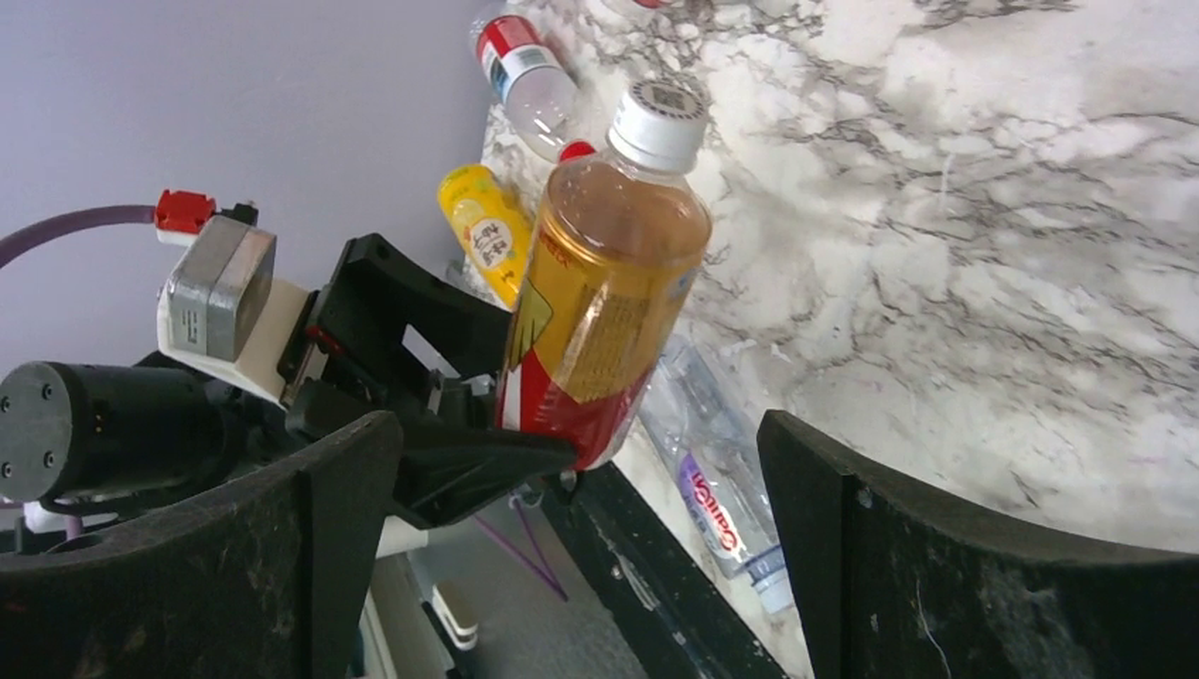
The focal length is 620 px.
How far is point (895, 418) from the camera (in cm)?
31.4
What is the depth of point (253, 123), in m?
0.628
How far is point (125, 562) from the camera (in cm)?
6.3
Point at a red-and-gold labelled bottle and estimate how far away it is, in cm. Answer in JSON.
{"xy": [622, 234], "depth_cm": 21.0}
